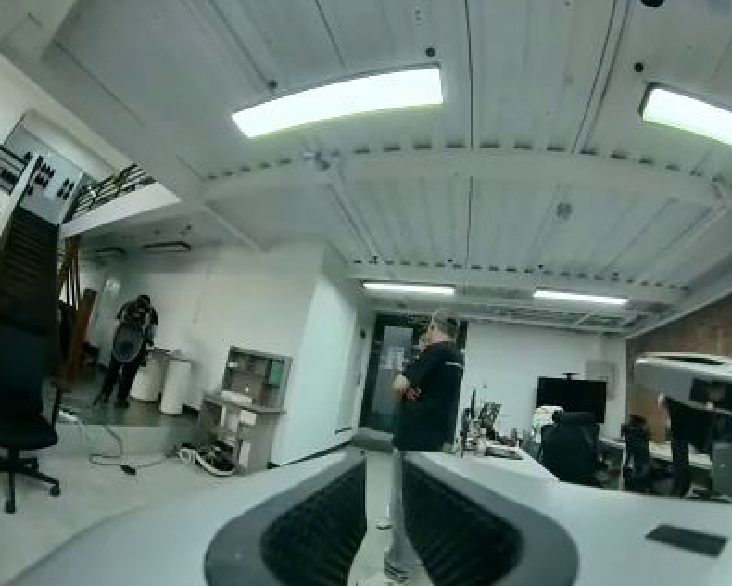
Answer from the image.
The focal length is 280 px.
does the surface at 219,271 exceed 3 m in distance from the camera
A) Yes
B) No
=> A
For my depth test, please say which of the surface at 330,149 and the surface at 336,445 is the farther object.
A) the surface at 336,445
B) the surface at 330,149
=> A
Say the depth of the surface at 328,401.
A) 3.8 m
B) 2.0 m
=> A
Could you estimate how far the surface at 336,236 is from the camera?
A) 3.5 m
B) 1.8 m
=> A
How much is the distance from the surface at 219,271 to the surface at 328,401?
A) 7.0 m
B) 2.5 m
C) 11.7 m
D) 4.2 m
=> B
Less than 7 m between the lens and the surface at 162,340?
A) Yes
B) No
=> A
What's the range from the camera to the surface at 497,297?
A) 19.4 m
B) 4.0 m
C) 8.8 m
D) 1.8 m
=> B
